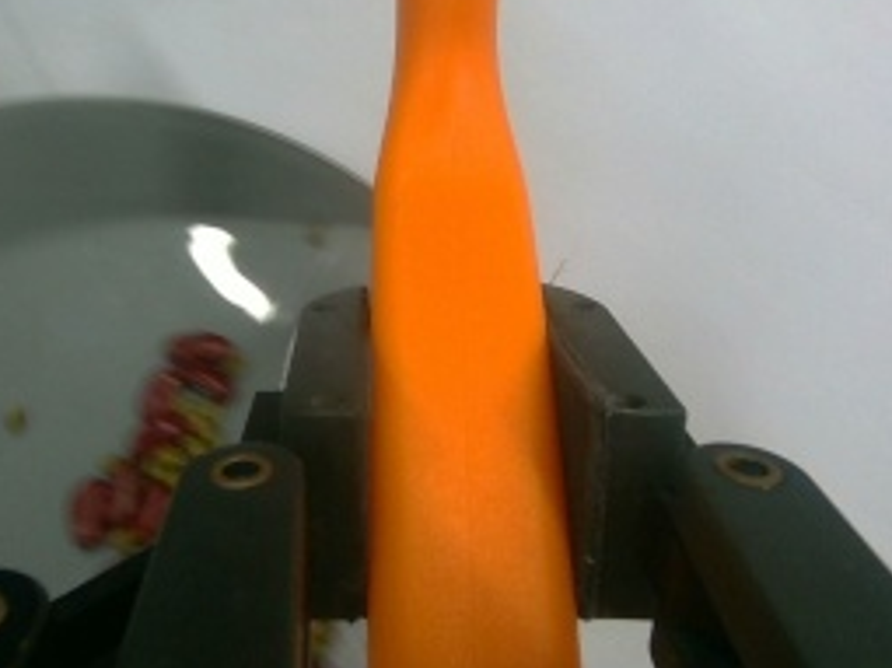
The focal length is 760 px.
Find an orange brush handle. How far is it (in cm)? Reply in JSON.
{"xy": [470, 613], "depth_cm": 7.5}
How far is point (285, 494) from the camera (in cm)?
6.8
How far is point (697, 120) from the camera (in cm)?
24.7
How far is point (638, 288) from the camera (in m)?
0.21
